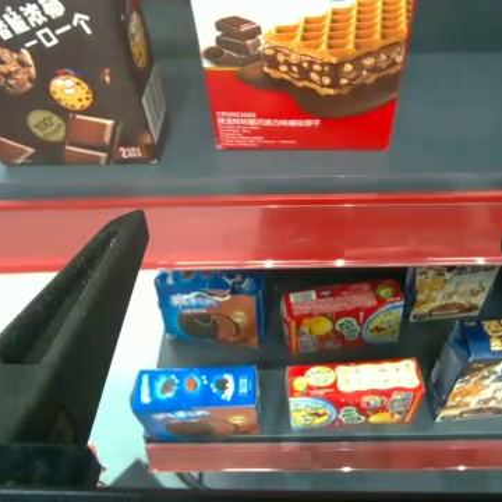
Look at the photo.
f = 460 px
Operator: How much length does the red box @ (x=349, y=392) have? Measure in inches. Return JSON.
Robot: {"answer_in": 5.6}
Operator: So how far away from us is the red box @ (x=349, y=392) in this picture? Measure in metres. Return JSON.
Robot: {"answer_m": 0.480}
